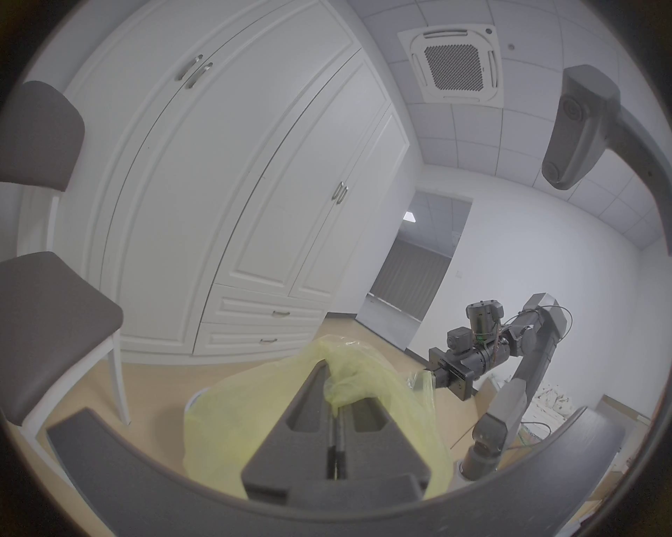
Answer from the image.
| pixel x=461, y=173-pixel x=178, y=341 closer to camera | Pixel x=178, y=341 |
| range to pixel x=226, y=143 | 0.457 m |
| pixel x=404, y=353 depth value | 2.266 m |
| camera depth of pixel x=350, y=215 | 1.029 m |
| pixel x=462, y=417 z-depth | 1.140 m |
| lens-to-pixel x=245, y=260 distance | 0.685 m |
